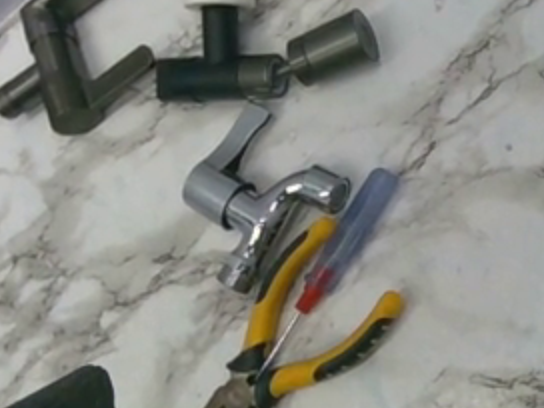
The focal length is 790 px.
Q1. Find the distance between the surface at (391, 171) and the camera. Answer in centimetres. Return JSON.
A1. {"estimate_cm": 40.2}

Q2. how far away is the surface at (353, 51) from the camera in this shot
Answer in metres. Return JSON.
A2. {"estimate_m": 0.399}

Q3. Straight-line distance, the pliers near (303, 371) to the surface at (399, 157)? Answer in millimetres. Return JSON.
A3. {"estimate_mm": 120}

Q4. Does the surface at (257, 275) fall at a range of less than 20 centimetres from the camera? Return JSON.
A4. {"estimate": false}

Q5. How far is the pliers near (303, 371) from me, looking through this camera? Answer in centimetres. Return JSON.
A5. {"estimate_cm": 39.4}

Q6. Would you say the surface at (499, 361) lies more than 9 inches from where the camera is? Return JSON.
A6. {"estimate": true}

